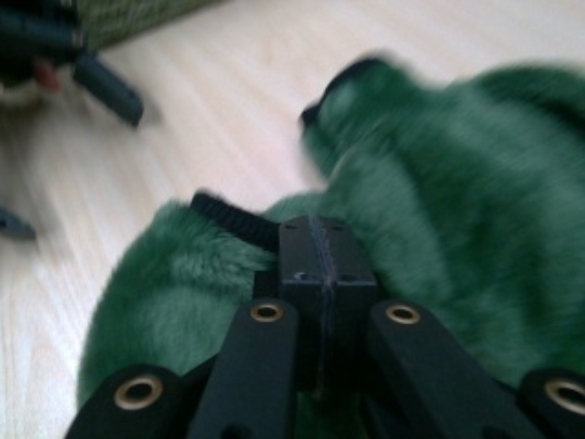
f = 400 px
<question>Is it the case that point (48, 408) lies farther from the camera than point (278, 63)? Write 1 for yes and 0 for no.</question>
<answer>0</answer>
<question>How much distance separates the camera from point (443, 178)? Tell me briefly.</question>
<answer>Estimated at 13.0cm.</answer>
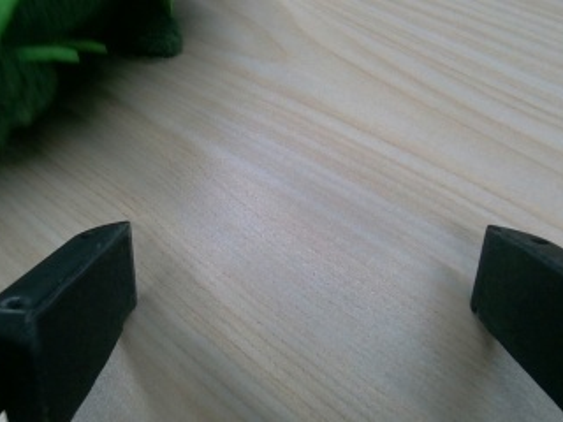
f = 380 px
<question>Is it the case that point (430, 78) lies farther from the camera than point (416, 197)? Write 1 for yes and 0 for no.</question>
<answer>1</answer>
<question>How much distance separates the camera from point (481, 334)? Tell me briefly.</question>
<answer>Estimated at 9.8cm.</answer>
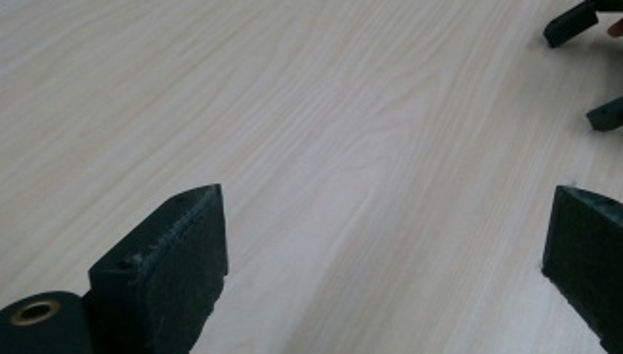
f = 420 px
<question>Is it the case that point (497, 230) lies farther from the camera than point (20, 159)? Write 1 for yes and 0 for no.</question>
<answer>0</answer>
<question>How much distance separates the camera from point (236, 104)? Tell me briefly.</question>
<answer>Estimated at 31.5cm.</answer>
